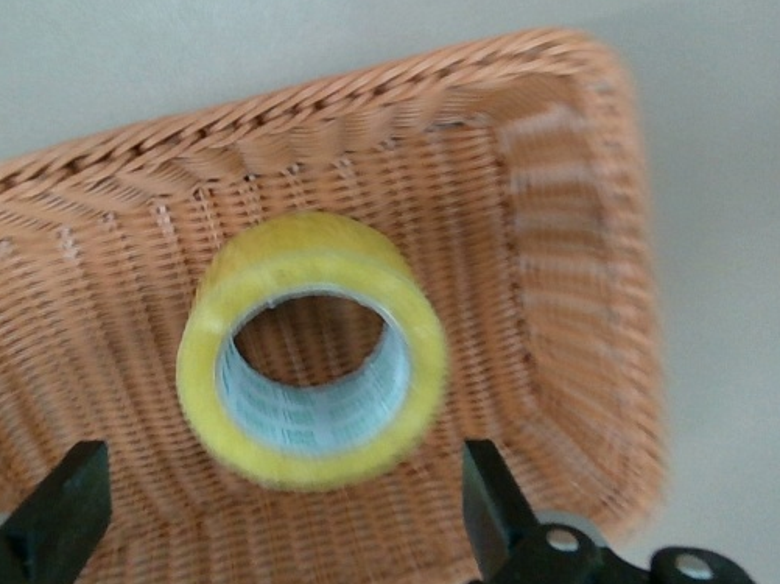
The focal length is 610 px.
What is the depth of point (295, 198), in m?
0.278
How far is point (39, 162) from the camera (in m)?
0.206
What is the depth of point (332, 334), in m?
0.302
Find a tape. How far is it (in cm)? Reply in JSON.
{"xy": [337, 433], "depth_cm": 26.6}
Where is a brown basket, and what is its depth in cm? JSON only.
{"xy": [7, 301], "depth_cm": 27.7}
